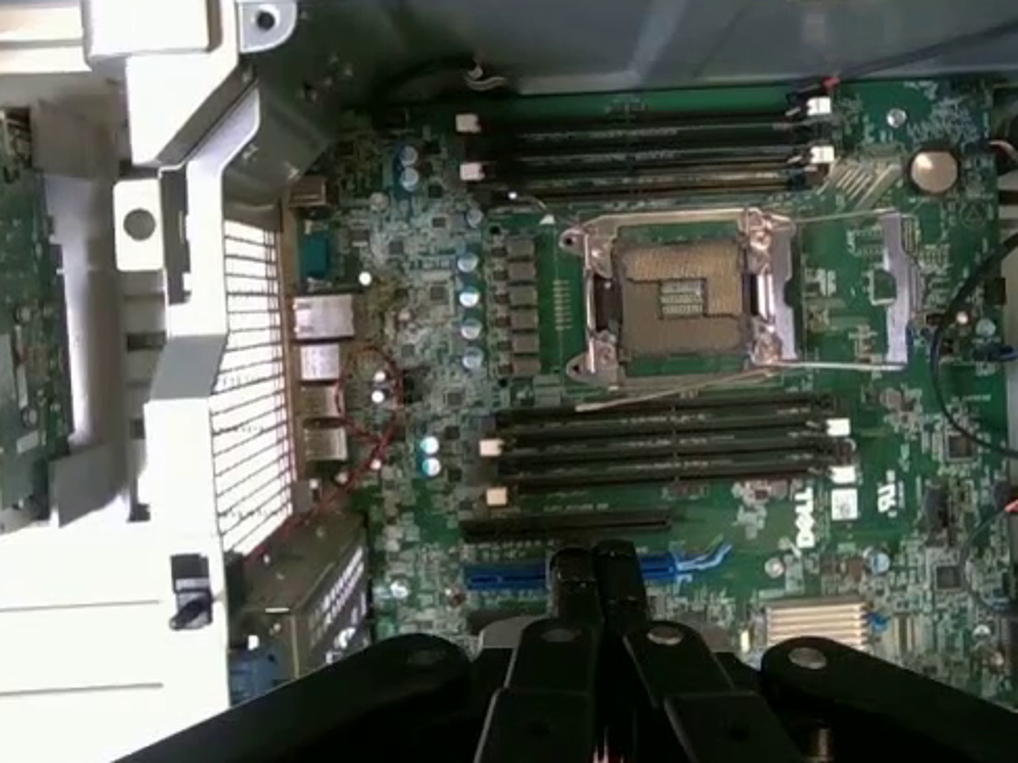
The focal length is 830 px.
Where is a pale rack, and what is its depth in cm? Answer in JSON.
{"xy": [51, 573], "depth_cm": 37.9}
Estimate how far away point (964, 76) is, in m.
0.35
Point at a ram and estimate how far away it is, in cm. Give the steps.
Pixel: (19, 314)
Opposite edges: (10, 118), (35, 516)
Size in the image = sqrt((35 - 10)^2 + (516 - 118)^2) = 399 px
True size ≈ 15.8 cm
Depth = focal length * true size / size in the image = 830 * 15.8 / 399 = 32.9 cm
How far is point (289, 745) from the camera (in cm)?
8.3
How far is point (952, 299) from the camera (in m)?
0.36
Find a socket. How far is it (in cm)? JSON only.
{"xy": [686, 295], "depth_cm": 35.7}
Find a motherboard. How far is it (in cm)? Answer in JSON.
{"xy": [866, 519], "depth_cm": 36.1}
